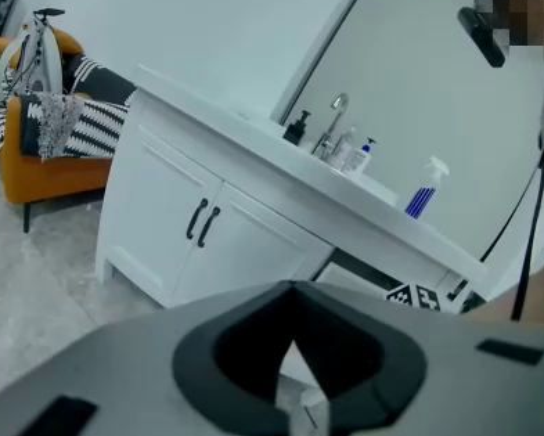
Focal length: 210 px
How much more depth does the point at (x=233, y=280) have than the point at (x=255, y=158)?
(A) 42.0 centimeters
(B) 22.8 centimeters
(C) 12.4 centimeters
(C) 12.4 centimeters
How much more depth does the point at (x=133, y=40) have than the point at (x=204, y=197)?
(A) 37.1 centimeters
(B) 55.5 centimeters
(A) 37.1 centimeters
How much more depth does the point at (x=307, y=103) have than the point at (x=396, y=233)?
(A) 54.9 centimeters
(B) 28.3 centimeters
(A) 54.9 centimeters
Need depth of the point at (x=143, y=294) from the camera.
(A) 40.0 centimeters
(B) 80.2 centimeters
(B) 80.2 centimeters
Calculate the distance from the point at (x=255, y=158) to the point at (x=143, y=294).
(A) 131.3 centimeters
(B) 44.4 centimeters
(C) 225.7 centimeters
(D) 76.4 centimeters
(D) 76.4 centimeters
